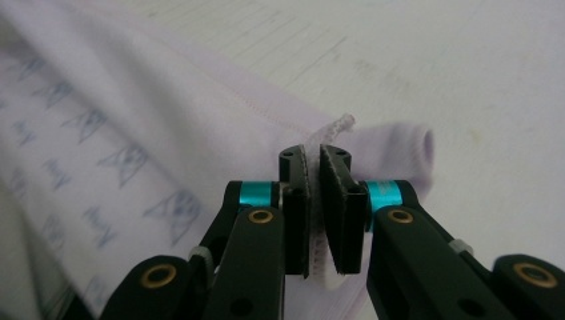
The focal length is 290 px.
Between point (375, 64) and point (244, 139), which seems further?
point (375, 64)

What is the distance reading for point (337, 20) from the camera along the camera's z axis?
0.889 feet

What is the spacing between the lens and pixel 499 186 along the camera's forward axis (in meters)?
0.160

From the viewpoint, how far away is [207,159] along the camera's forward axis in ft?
0.501

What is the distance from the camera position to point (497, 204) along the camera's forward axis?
0.504 ft

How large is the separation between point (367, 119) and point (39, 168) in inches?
8.31

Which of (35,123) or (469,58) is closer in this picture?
(35,123)

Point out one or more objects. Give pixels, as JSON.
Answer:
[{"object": "cloth", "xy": [313, 156]}]

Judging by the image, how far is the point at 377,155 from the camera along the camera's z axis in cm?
15.2

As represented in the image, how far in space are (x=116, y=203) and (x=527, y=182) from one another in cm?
22.9

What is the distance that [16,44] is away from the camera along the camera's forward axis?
9.75 inches

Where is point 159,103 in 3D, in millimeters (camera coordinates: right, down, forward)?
(-75, -34, 176)

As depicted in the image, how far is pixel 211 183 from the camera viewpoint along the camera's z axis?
149mm

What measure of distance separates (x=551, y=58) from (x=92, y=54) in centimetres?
34.8

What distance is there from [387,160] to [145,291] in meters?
0.131

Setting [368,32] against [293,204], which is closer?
[293,204]

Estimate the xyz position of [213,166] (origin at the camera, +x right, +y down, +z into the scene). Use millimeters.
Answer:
(-35, 3, 150)

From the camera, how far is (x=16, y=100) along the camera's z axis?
0.710ft
